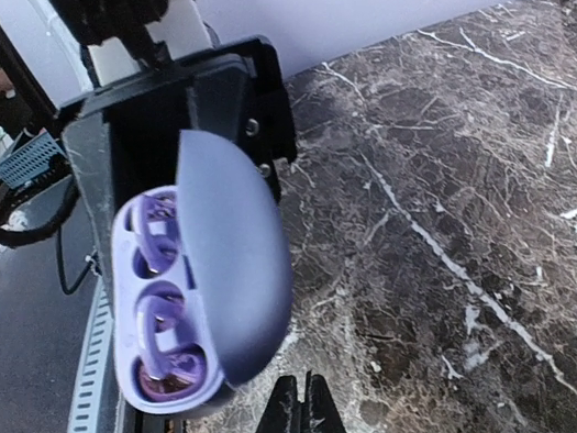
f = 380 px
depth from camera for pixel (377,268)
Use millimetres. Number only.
262
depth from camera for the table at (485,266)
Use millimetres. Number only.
227
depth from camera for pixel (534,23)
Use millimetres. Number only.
412
